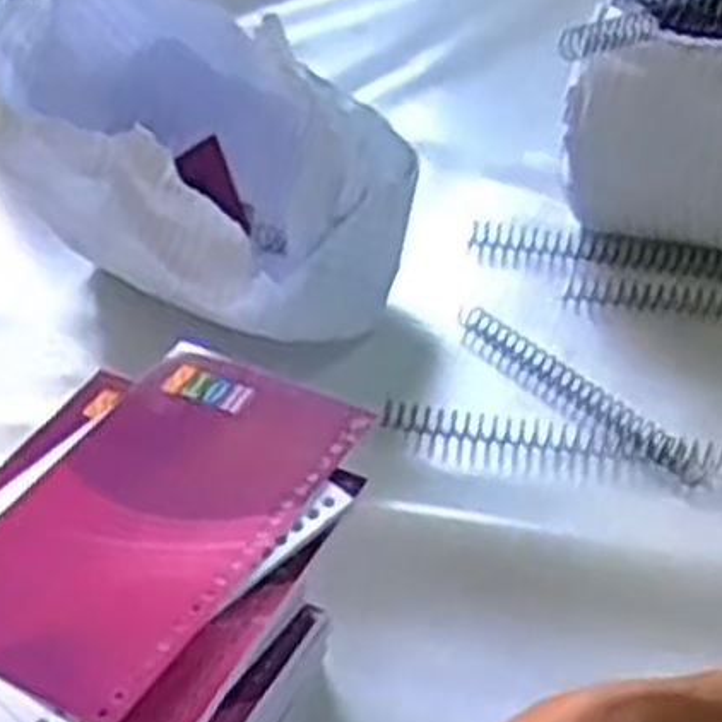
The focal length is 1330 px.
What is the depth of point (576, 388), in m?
0.59
